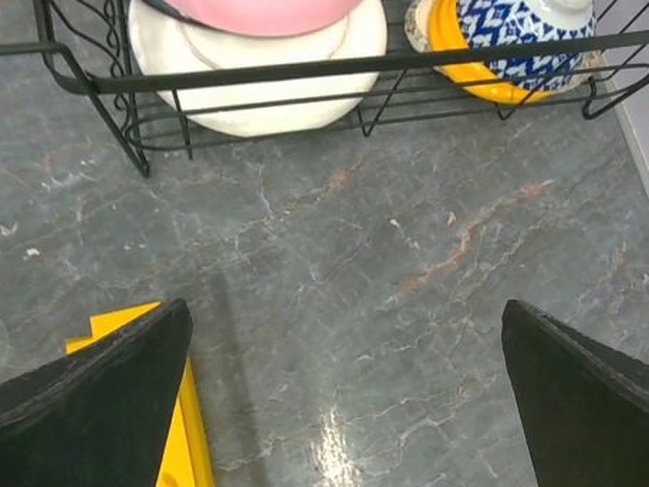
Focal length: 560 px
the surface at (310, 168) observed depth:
44 cm
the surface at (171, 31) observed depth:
41 cm
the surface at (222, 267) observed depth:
42 cm
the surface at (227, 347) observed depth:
40 cm
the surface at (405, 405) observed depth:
41 cm
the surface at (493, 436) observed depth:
41 cm
